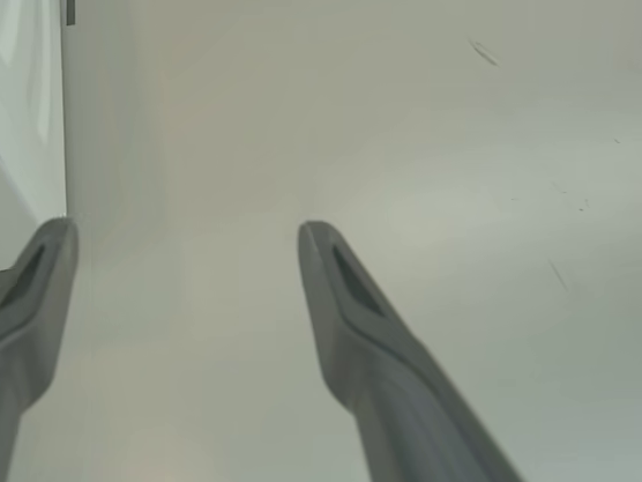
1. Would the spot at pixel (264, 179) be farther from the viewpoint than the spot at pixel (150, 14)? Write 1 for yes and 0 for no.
0
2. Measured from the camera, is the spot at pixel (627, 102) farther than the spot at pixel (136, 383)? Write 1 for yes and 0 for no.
1
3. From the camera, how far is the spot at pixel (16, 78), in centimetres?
37.6 cm.
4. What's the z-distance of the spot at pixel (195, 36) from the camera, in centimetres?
62.1 cm.
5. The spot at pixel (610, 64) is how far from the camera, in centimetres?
62.4 cm.
